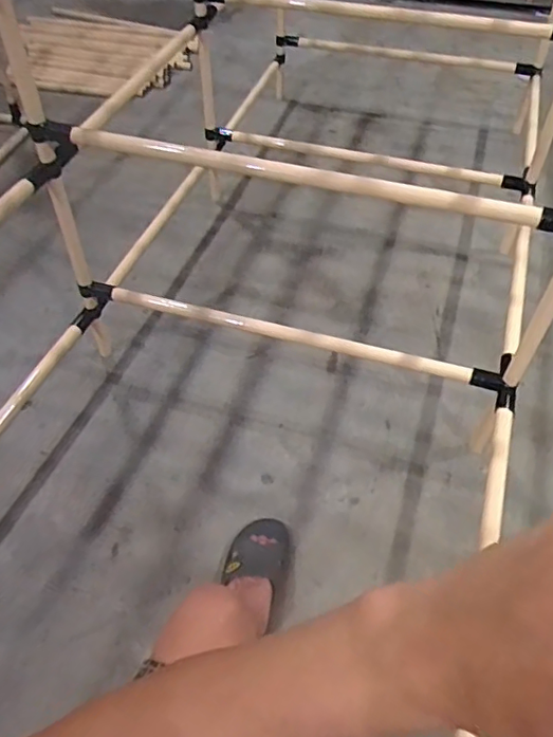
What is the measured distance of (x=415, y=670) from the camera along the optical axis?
231 mm

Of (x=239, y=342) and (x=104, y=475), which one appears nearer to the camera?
(x=104, y=475)

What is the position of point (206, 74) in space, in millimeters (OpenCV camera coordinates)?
(-173, -728, 1453)

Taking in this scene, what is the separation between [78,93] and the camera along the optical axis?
232.7 cm

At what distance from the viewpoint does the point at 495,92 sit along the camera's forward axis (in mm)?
2164

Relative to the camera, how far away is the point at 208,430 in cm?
123.7

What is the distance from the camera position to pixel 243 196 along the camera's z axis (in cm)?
172.1

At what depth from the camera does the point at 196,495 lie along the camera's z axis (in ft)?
3.799

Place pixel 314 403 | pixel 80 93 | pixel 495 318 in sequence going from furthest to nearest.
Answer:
pixel 80 93 → pixel 495 318 → pixel 314 403

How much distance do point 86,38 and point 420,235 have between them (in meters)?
1.734

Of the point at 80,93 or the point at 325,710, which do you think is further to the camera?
the point at 80,93

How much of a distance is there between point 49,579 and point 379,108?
1.919 m

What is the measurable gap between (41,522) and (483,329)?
41.13 inches

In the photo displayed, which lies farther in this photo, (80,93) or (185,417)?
(80,93)

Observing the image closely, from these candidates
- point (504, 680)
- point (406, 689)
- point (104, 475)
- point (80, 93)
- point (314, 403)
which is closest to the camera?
point (504, 680)

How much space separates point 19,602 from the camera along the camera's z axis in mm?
998

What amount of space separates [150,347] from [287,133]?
103.3cm

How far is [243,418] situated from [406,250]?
730 millimetres

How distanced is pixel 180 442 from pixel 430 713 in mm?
1024

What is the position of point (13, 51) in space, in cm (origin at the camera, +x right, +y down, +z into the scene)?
(-39.2, -47.3, 86.8)

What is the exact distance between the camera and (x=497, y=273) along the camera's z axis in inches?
61.91

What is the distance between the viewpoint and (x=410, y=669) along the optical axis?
0.232m

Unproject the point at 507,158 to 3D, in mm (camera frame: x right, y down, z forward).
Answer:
(726, -664, 1879)
